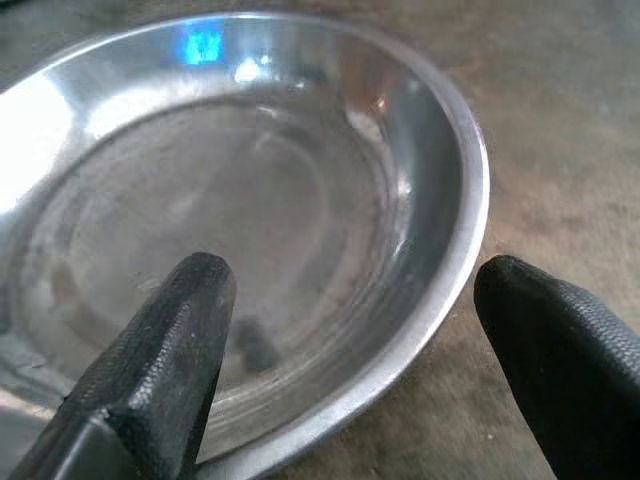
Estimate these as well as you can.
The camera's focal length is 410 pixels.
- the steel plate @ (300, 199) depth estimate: 15.8 cm
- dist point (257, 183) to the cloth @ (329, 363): cloth not found
